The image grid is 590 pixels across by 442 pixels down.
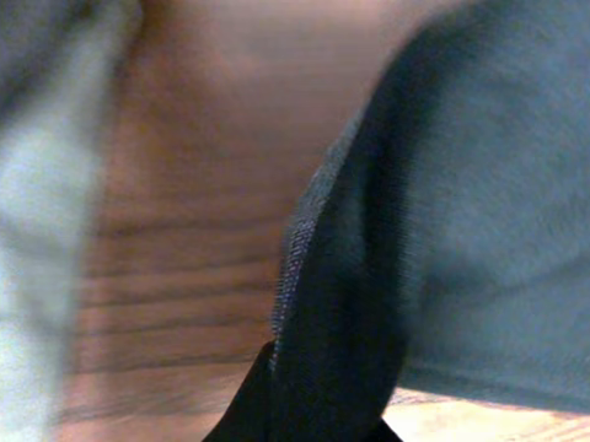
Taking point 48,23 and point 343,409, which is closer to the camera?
point 343,409

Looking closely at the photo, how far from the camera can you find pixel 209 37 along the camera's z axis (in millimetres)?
138

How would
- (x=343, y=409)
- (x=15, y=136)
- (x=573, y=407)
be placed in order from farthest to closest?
(x=573, y=407) > (x=15, y=136) > (x=343, y=409)

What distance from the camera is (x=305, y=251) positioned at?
0.119 metres

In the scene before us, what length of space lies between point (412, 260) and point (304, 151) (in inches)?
2.00

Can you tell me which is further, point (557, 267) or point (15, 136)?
point (557, 267)

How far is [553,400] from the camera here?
5.18 inches

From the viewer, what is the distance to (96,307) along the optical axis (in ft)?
0.390

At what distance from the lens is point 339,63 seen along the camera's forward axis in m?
0.142

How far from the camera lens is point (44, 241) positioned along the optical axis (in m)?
0.107

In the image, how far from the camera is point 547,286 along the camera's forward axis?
0.456ft

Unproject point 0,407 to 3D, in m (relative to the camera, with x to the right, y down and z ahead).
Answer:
(-0.072, 0.046, 0.098)

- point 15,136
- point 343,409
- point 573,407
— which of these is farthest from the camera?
point 573,407

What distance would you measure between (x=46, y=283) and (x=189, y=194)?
47 mm

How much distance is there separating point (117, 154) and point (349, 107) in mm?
79

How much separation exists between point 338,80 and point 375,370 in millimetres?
98

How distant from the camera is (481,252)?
0.437 feet

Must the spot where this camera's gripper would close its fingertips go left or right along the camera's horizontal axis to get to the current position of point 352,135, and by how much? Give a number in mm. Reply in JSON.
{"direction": "right", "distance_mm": 19}

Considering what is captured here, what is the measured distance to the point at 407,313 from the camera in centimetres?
12.6

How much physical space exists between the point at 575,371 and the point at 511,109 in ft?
0.313

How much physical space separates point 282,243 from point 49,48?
8.9cm

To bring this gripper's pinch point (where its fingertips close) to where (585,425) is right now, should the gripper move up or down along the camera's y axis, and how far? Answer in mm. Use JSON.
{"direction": "down", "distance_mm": 34}

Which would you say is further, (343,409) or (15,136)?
(15,136)

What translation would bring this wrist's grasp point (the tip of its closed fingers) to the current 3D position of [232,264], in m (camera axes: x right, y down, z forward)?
(-0.020, -0.020, 0.031)

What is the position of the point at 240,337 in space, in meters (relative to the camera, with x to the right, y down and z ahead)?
(-0.017, 0.035, 0.122)

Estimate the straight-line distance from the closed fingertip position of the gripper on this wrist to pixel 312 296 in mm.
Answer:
23

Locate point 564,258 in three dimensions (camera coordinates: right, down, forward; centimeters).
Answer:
(9.7, 1.3, 14.1)
